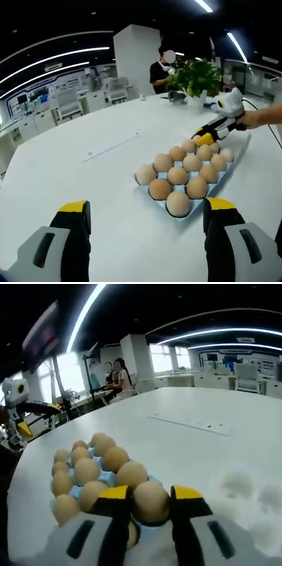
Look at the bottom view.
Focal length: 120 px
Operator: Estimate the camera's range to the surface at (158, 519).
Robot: approx. 8 centimeters
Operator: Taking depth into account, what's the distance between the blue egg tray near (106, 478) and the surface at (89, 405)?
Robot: approx. 212 centimeters
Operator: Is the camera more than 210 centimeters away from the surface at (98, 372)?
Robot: yes
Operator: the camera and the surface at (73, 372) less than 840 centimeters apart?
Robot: yes
